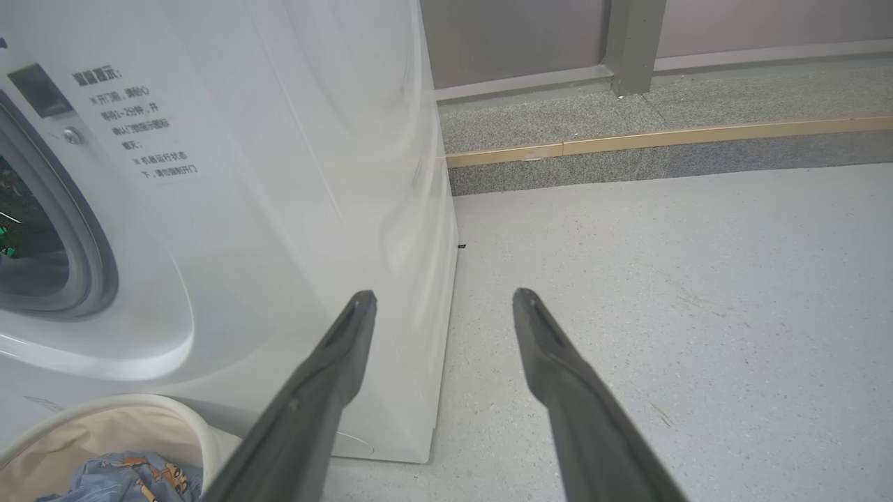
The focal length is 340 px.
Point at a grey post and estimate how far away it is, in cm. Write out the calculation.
Position in the image: (633, 26)
Edge pixels: (607, 44), (657, 49)
Apparent size = sqrt((657 - 607)^2 + (49 - 44)^2) = 50 px
Actual size ≈ 12.6 cm
Depth = focal length * actual size / apparent size = 340 * 12.6 / 50 = 85.7 cm
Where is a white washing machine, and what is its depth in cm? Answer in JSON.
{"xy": [224, 183], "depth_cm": 15.3}
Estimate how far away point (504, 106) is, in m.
0.987
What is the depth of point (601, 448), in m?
0.062
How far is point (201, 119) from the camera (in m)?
0.135
